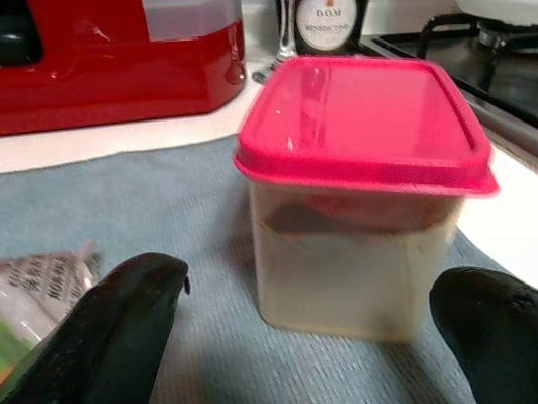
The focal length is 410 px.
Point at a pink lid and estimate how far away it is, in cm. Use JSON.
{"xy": [357, 124], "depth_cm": 11.2}
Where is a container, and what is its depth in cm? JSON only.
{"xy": [362, 154], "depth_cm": 9.3}
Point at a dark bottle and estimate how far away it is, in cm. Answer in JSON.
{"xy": [328, 25], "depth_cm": 38.8}
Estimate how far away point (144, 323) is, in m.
0.076
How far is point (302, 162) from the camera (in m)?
0.094
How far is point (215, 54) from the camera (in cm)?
29.3
